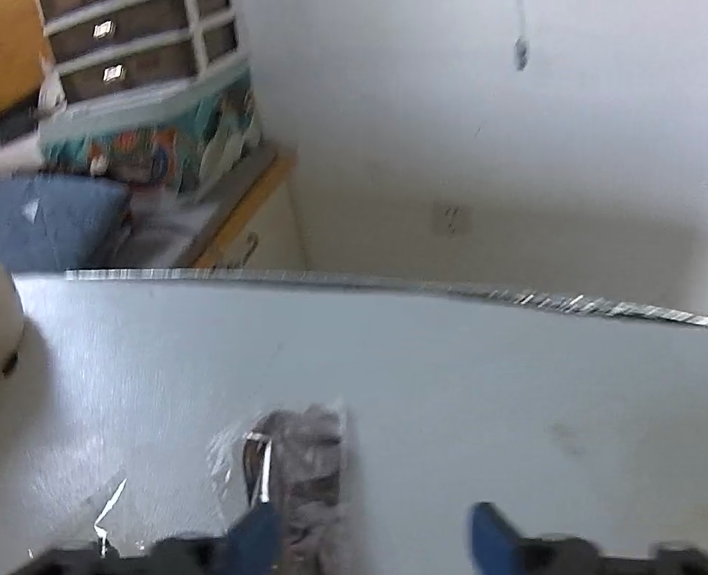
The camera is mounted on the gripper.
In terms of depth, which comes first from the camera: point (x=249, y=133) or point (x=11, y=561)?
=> Point (x=11, y=561).
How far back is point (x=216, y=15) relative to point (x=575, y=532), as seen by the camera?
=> 733 millimeters.
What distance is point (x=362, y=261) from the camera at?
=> 1349 millimeters.
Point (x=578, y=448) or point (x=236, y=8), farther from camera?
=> Point (x=236, y=8).
